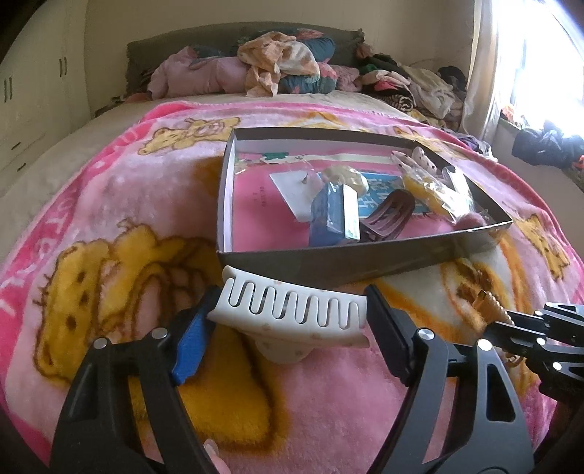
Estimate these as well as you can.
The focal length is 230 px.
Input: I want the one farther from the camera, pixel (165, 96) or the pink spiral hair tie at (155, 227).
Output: Not in the image.
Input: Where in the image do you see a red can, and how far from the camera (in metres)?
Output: Not in the image.
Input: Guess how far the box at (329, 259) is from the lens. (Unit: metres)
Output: 0.119 metres.
